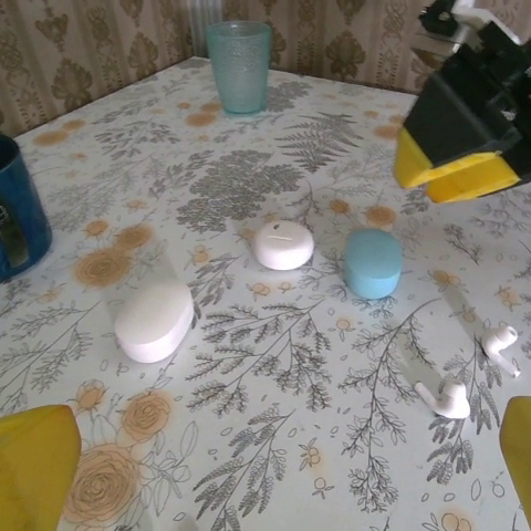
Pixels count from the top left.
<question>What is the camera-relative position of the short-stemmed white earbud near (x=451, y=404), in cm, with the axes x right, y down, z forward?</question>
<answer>[9.6, 7.7, 23.9]</answer>
